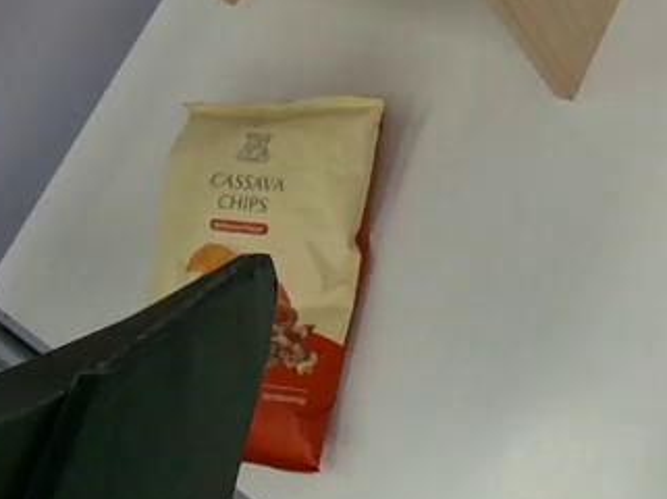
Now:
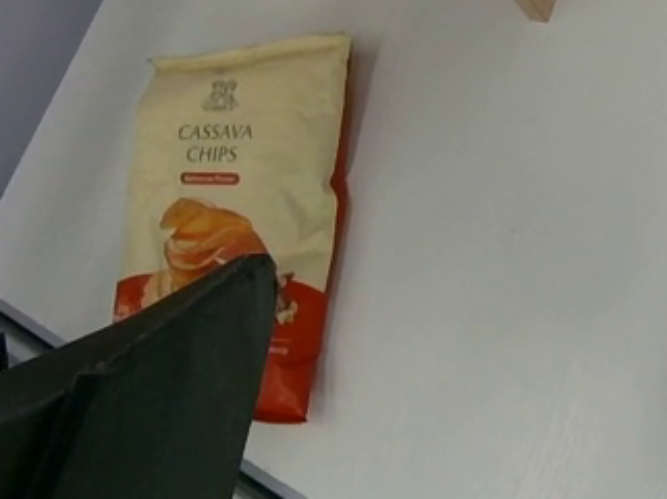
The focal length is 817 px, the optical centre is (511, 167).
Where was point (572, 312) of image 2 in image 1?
[582, 385]
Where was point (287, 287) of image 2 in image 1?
[308, 338]
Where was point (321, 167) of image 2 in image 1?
[347, 224]
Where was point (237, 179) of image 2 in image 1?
[266, 230]
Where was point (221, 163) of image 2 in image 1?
[251, 212]
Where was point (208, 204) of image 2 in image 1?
[235, 251]
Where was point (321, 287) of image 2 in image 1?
[339, 341]
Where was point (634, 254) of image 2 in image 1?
[645, 333]
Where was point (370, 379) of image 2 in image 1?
[383, 434]
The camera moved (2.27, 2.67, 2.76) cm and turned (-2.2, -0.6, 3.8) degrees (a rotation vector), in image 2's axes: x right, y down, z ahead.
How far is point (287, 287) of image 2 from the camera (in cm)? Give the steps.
Match in image 1: (308, 338)
Lens distortion: small
Corrected for the turn = (308, 338) rotated by (2.2, 0.6, -3.8) degrees = (329, 318)
Parallax in x = 329 − 287 = 42 px
Pixels from centre = 329 − 511 = -182 px
Depth = (focal length × move right − pixels from centre × move ahead) / parallax = (817 × 2.27 − (-182) × 2.76) / 42 = (1854.59 − (-502.32)) / 42 = 2356.91 / 42 = 56.1 cm
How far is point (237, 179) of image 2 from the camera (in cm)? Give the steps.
Match in image 1: (266, 230)
Lens distortion: small
Corrected for the turn = (266, 230) rotated by (2.2, 0.6, -3.8) degrees = (280, 214)
Parallax in x = 280 − 237 = 43 px
Pixels from centre = 280 − 511 = -231 px
Depth = (focal length × move right − pixels from centre × move ahead) / parallax = (817 × 2.27 − (-231) × 2.76) / 43 = (1854.59 − (-637.56)) / 43 = 2492.15 / 43 = 58.0 cm
